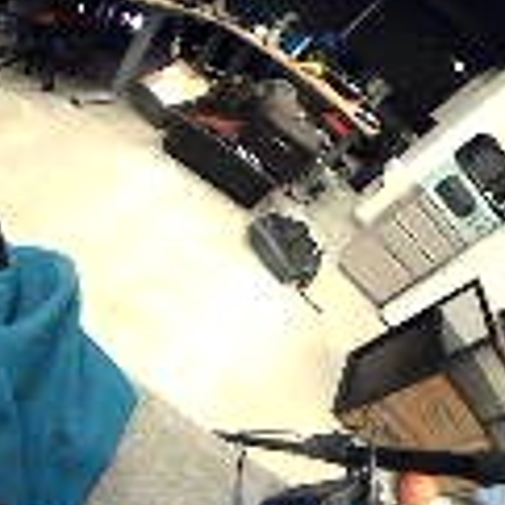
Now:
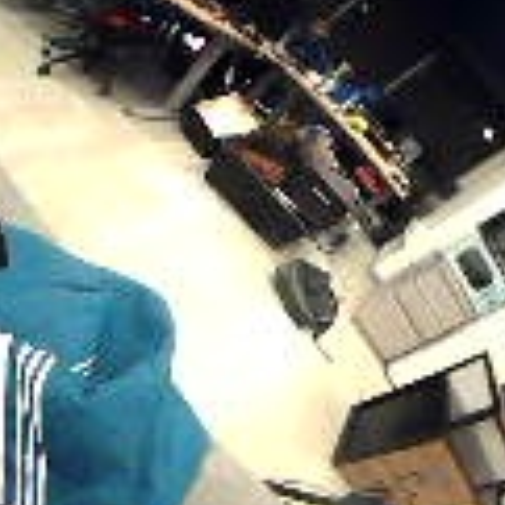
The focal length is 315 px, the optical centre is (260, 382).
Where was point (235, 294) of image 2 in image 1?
[209, 257]
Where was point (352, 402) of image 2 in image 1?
[348, 349]
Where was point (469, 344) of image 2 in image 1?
[460, 274]
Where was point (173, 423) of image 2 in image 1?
[91, 377]
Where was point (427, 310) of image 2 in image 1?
[414, 246]
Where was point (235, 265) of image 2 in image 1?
[207, 229]
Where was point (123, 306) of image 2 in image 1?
[33, 273]
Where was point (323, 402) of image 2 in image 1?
[317, 353]
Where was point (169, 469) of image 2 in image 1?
[89, 423]
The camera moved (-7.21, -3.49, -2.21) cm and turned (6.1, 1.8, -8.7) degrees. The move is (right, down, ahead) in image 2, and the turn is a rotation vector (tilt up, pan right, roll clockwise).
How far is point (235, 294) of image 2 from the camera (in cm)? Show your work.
In image 1: (209, 257)
Lens distortion: too large to triangulate
Estimated depth ≈ 127.8 cm
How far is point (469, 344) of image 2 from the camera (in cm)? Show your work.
In image 1: (460, 274)
Lens distortion: too large to triangulate
Estimated depth ≈ 155.8 cm
